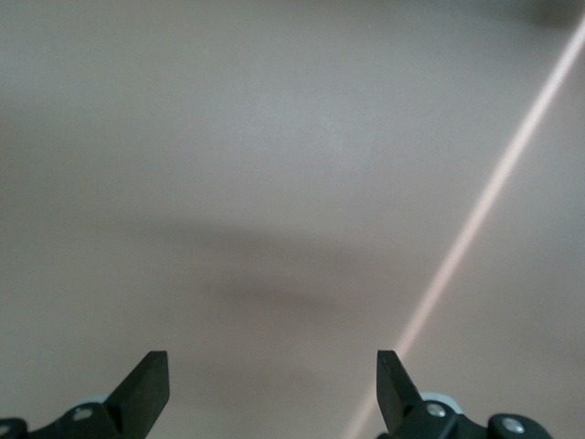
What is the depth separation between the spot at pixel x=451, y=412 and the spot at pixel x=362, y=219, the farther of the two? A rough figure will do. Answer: 422 mm.
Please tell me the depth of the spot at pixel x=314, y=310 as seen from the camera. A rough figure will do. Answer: 542 mm.
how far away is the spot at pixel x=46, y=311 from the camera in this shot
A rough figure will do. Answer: 533 mm.
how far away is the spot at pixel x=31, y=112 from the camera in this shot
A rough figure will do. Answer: 494 mm.
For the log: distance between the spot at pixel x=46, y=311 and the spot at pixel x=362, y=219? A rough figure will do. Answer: 498 mm.
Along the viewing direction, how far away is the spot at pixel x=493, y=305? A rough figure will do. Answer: 546 mm.
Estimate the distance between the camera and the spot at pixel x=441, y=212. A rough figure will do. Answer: 525 mm.
